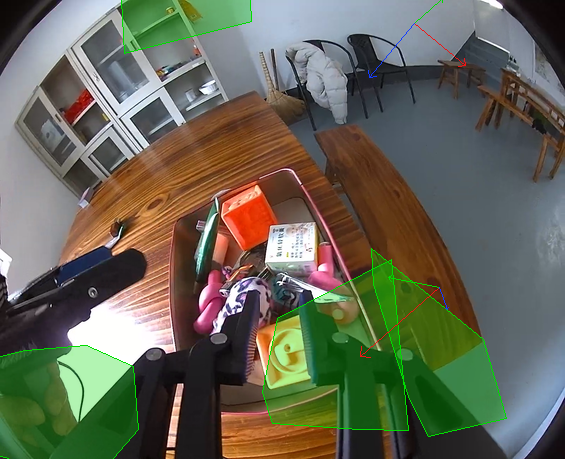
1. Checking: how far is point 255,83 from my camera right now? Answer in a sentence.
The depth is 162.6 cm.
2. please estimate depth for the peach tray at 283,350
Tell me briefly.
Close to 15.7 cm.
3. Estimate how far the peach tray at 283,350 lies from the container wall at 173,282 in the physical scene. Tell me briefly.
Around 14.6 cm, point to point.
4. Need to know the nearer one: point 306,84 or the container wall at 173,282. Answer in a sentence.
The nearer one is the container wall at 173,282.
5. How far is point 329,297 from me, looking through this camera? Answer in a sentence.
Its depth is about 18.1 cm.
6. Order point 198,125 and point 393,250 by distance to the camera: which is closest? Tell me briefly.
Should be point 393,250.
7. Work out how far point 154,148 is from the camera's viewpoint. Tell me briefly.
About 64.7 cm.
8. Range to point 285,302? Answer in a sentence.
It's 19.0 cm away.
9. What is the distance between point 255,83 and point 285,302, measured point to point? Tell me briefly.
209.9 cm or so.
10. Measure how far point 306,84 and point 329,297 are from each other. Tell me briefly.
Just about 176.1 cm.
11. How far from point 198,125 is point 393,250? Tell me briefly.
Roughly 70.5 cm in a straight line.
